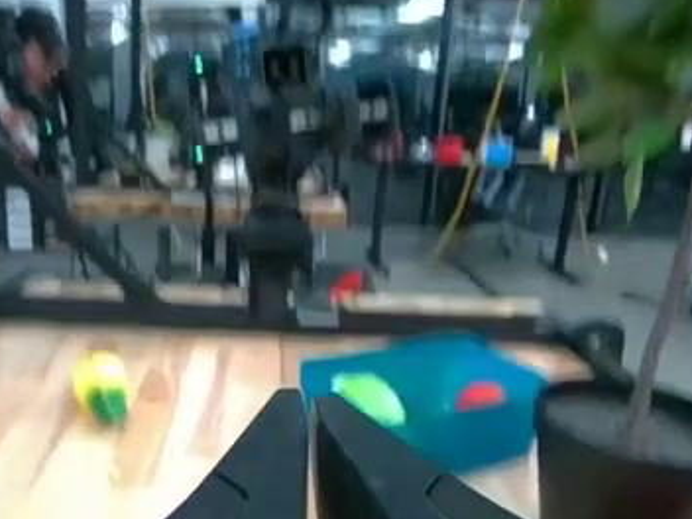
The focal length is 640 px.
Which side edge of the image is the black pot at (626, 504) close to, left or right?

Right

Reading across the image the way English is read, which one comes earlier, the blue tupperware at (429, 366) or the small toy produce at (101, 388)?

The small toy produce

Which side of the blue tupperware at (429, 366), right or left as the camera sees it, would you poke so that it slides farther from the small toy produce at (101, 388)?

Left

